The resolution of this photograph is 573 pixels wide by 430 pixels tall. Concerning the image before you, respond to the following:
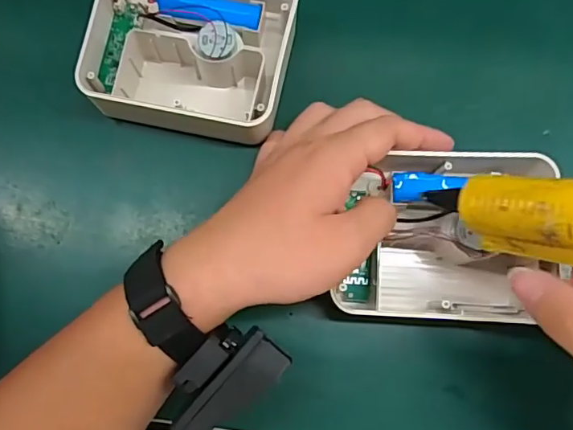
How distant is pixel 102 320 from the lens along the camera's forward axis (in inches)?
10.45

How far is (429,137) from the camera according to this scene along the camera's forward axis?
0.32 m

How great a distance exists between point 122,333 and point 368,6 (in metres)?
0.28

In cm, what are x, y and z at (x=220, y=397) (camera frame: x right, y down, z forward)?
(-3.5, 9.5, 25.9)

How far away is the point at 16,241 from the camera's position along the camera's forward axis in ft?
1.11

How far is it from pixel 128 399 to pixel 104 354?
0.088 feet

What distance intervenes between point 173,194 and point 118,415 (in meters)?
0.15

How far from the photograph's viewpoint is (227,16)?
34.2 centimetres

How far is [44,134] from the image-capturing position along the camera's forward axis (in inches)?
14.30

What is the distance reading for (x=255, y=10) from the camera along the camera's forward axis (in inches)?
13.63

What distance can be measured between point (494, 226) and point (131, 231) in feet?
0.72

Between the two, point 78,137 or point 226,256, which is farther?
point 78,137

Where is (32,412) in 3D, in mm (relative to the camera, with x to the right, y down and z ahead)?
(-135, 105, 254)

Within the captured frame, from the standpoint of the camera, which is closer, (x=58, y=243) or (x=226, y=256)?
(x=226, y=256)

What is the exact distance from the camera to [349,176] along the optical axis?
28.1 centimetres

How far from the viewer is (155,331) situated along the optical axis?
0.25 meters

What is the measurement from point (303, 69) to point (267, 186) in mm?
130

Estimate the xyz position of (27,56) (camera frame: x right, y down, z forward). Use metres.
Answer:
(-0.193, -0.117, 0.374)

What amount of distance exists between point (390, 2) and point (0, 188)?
0.31 metres

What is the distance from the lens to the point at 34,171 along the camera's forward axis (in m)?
0.35
